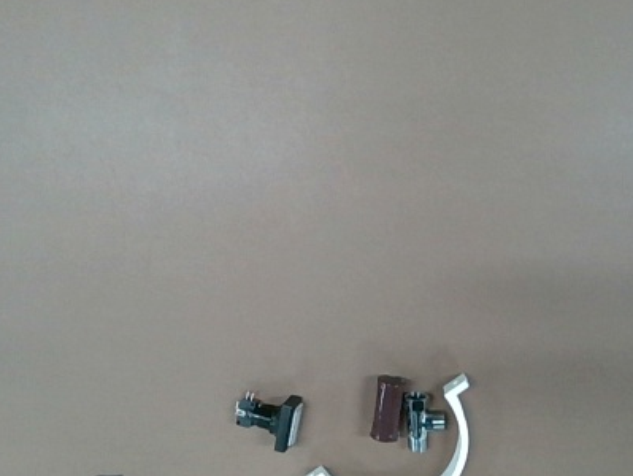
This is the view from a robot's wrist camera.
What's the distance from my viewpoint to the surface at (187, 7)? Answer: approximately 60.5 centimetres
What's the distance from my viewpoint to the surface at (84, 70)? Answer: approximately 61.6 centimetres
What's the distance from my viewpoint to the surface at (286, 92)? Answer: approximately 60.3 centimetres
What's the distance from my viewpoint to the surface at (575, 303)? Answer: approximately 59.4 centimetres
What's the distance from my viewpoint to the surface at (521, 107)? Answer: approximately 58.6 centimetres
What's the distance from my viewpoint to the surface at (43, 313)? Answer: approximately 63.7 centimetres
